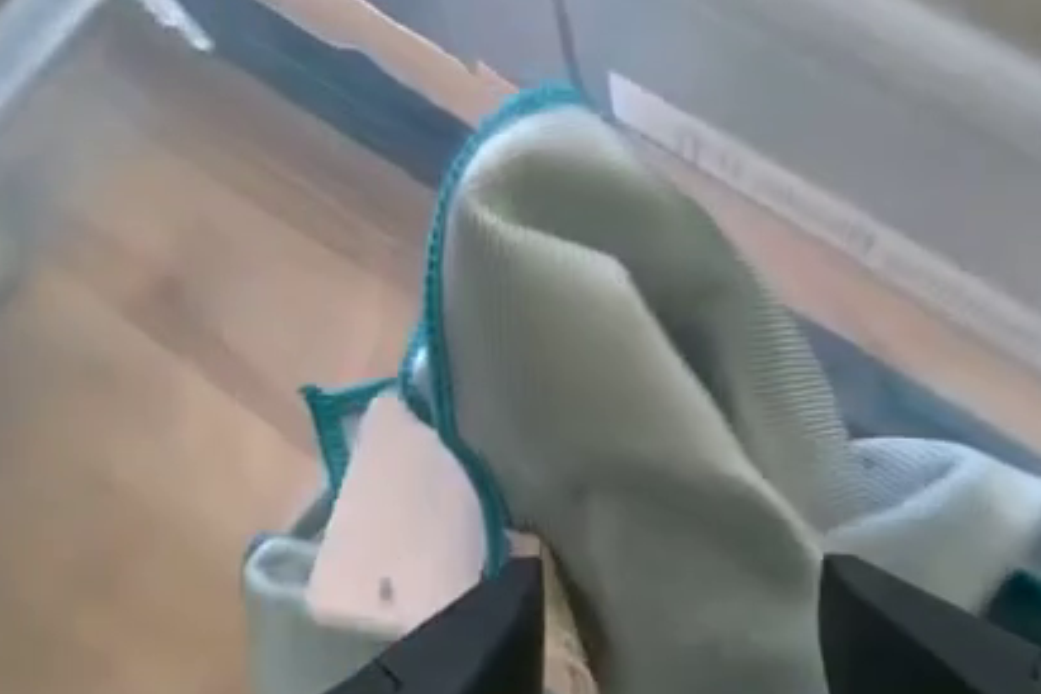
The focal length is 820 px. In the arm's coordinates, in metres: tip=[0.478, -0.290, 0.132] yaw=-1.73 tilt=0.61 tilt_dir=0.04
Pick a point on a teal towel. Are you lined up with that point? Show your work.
Teal towel: pixel (639, 474)
Where the gripper would land if lowered vertically: (699, 594)
Error right in the picture ≈ -0.009 m
Error up in the picture ≈ 0.018 m
Picture right, in the arm's axes = (cos(yaw), sin(yaw)) = (cos(-1.73), sin(-1.73)) = (-0.159, -0.987)
Picture up, in the arm's axes = (-sin(yaw), cos(yaw)) = (0.987, -0.159)
Move = error right × picture right + error up × picture up = -0.009 × (-0.159, -0.987) + 0.018 × (0.987, -0.159) = (0.019, 0.006) m
New position = tip + move = (0.478, -0.290) + (0.019, 0.006) = (0.497, -0.284) m
Length of the move = √(0.019² + 0.006²) = 0.01992 m
Lined up (within 0.02 m)? 0.01992 < 0.02, so yes
